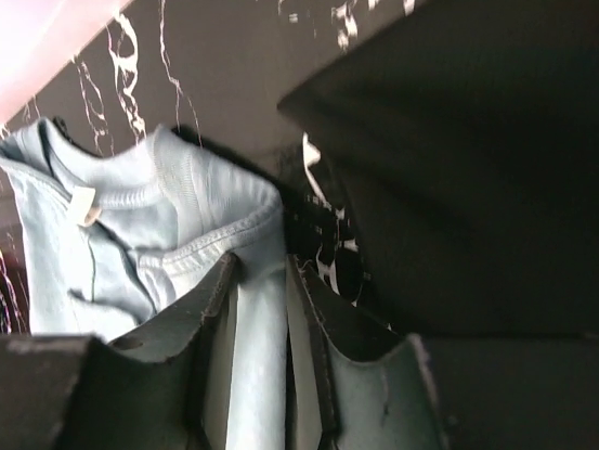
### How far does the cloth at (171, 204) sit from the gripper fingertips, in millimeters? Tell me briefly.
The Euclidean distance from the gripper fingertips to the cloth at (171, 204) is 59 millimeters.

